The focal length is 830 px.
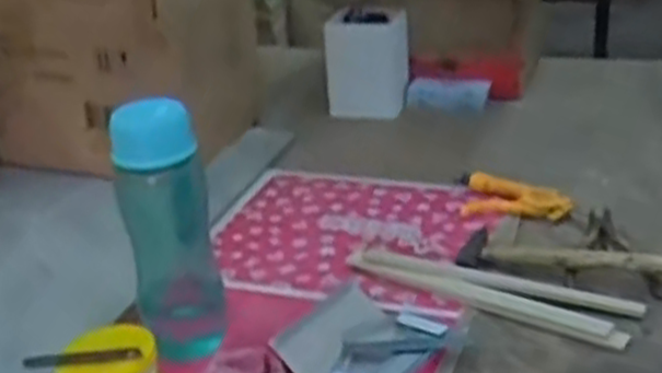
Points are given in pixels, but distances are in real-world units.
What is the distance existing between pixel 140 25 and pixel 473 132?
22.46 inches

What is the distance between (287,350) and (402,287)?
0.16 meters

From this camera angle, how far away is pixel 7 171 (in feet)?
3.73

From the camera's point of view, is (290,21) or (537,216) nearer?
(537,216)

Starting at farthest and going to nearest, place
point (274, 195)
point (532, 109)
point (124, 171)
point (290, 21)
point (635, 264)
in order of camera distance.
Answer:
point (290, 21), point (532, 109), point (274, 195), point (635, 264), point (124, 171)

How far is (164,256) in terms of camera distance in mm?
734

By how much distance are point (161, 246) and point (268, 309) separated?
15.3cm

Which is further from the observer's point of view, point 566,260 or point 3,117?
point 3,117

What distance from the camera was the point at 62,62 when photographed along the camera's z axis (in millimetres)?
1053

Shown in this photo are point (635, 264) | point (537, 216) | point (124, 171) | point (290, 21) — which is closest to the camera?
point (124, 171)

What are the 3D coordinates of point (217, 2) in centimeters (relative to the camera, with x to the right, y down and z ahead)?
(-15.1, -24.3, 110.6)

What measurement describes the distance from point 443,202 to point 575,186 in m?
0.23

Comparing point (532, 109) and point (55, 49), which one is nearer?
point (55, 49)

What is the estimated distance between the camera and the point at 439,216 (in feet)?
3.18

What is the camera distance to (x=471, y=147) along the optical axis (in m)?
1.31

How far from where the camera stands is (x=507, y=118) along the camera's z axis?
1290 mm

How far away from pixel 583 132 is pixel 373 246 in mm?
457

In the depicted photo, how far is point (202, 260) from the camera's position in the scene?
76.5 centimetres

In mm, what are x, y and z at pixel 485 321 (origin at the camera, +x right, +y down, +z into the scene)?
(146, 127, 784)

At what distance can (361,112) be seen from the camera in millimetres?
1335

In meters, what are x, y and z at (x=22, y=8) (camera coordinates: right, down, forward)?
(-0.379, -0.219, 1.032)

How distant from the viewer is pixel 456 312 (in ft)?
2.64

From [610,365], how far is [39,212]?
2.234 feet
